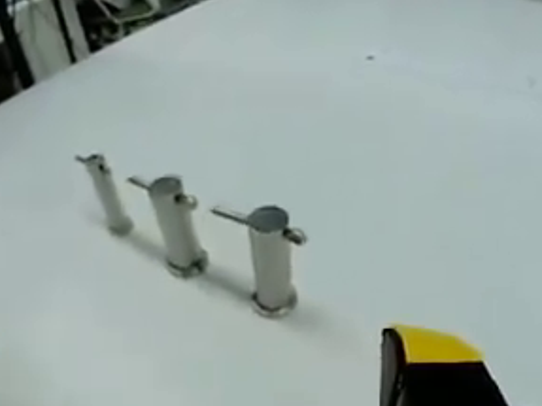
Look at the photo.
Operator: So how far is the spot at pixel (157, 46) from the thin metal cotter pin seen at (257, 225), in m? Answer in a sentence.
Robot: The thin metal cotter pin seen at (257, 225) lies at a distance from the spot at pixel (157, 46) of about 0.552m.
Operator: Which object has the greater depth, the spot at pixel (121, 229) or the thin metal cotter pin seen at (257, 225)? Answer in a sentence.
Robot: Of the spot at pixel (121, 229) and the thin metal cotter pin seen at (257, 225), the camera is farther from the spot at pixel (121, 229).
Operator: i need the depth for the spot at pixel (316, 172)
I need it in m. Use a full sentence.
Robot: The distance between the camera and the spot at pixel (316, 172) comes out to 0.319m.
